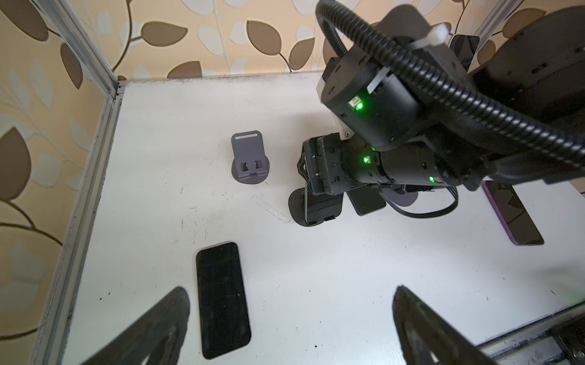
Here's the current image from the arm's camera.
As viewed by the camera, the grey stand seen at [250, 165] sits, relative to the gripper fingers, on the left.
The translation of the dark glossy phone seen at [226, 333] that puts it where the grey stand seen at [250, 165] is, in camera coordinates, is 1.7 cm to the right, 24.3 cm up and 9.8 cm forward.
